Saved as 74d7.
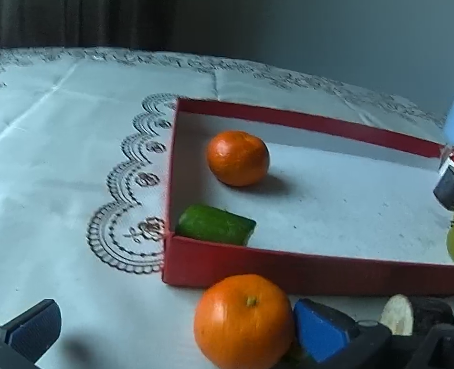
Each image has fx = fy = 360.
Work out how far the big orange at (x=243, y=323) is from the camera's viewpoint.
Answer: 12.6 cm.
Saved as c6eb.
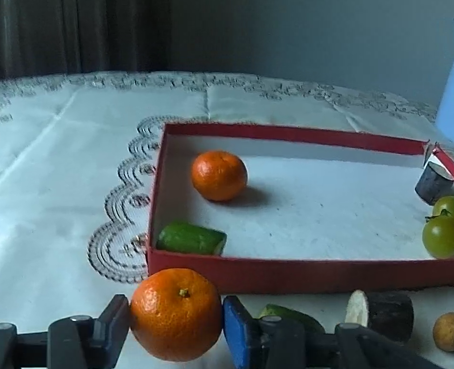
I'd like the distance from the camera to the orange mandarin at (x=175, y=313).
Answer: 12.4 cm.
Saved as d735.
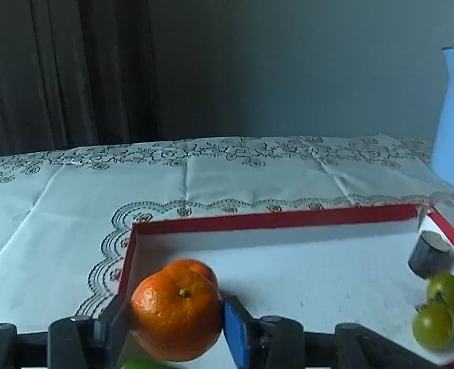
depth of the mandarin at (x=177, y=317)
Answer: 12.3 cm.
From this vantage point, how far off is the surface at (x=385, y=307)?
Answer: 26.3 cm.
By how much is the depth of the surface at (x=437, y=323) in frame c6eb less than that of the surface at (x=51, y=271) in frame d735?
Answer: 11.2 cm.
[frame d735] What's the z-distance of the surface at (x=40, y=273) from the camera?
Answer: 29.3 cm.
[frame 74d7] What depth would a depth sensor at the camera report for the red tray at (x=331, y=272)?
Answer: 17.1 cm.
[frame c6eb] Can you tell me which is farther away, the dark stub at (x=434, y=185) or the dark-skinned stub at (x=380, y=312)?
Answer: The dark stub.
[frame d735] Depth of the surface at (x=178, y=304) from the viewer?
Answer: 12.6 cm.
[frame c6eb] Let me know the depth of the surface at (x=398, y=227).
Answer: 28.6 cm.
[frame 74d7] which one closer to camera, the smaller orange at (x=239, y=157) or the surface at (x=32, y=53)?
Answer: The smaller orange at (x=239, y=157).
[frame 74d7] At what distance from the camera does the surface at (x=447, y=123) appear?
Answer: 54.3 cm.
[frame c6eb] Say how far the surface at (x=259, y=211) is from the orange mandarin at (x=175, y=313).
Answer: 16.8 cm.
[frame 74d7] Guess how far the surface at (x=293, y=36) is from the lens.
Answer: 113.6 cm.
